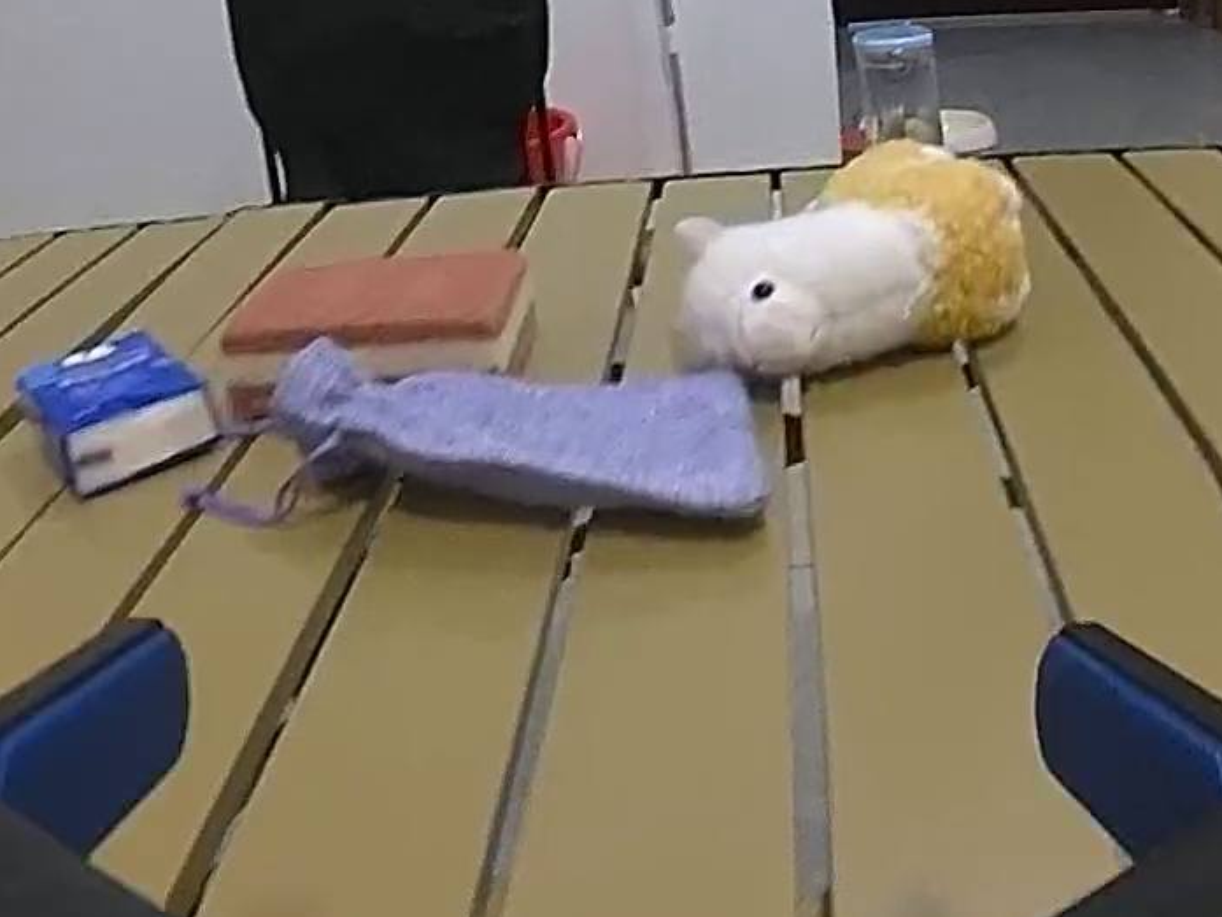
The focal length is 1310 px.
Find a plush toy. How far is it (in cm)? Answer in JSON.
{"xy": [861, 281], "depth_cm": 39.7}
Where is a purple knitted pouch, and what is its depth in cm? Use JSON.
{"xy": [546, 439], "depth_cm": 34.9}
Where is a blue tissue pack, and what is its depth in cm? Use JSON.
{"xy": [116, 412], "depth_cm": 39.0}
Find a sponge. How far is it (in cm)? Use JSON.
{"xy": [388, 316], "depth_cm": 42.1}
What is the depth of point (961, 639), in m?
0.28
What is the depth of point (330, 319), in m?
0.42
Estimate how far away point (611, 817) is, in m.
0.24
